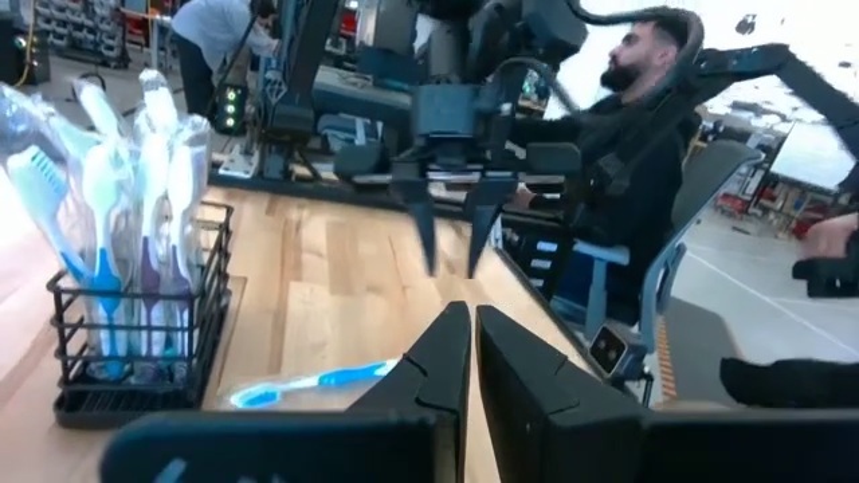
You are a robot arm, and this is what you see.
For alignment with the holder at [99, 403], would you move the gripper left or right?
A: left
B: right
A

For alignment with the blue toothbrush at [258, 396], would you move the gripper left or right?
A: left
B: right
A

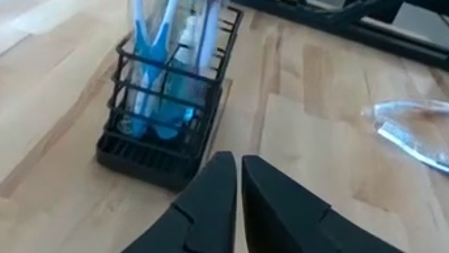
For alignment with the holder at [162, 160], would you move the gripper left or right?
A: left
B: right
A

For alignment with the plastic-wrapped toothbrush at [393, 131], would you move the gripper left or right?
A: right
B: left
A

